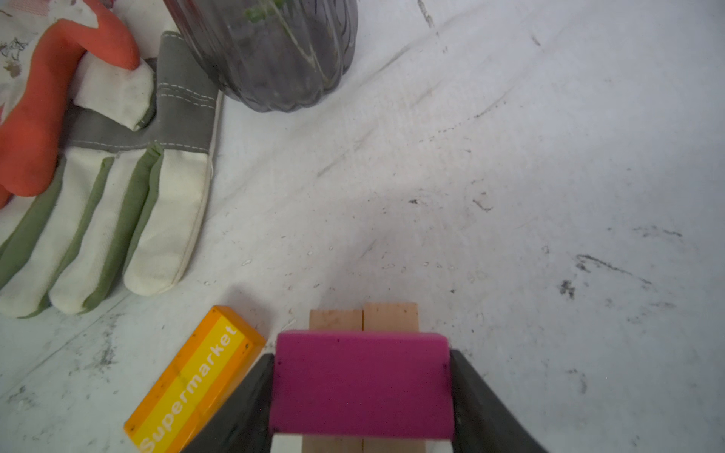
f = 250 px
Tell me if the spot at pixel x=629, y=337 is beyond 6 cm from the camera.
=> Yes.
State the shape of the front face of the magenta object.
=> It is roughly rectangular.
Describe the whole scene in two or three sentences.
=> A gripper holds a magenta block above light wooden pieces on a whitish, scuffed surface. To the left are an orange-yellow item with the word "Supermarket" on it and a striped fabric glove with an orange-red object lying on it. A dark, translucent ribbed container stands near the top.
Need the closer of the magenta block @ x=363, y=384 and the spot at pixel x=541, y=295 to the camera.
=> The magenta block @ x=363, y=384.
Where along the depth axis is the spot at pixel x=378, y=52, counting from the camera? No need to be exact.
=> 18 cm.
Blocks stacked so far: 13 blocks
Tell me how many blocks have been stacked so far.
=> So far, 13 blocks have been stacked.
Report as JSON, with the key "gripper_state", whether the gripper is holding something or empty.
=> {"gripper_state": "holding something"}
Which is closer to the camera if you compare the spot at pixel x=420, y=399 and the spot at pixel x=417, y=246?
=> The spot at pixel x=420, y=399.
